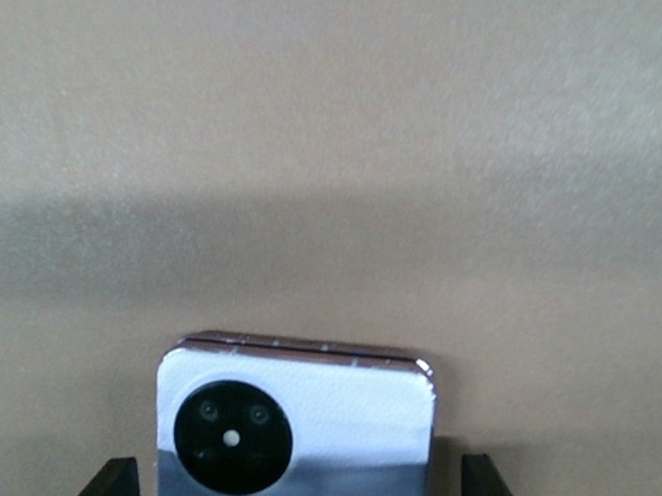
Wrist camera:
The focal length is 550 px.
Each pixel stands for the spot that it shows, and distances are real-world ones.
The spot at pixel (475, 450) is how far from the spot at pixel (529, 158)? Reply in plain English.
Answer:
As the crow flies, the spot at pixel (529, 158) to the spot at pixel (475, 450) is 80 millimeters.
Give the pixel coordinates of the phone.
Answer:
(296, 468)
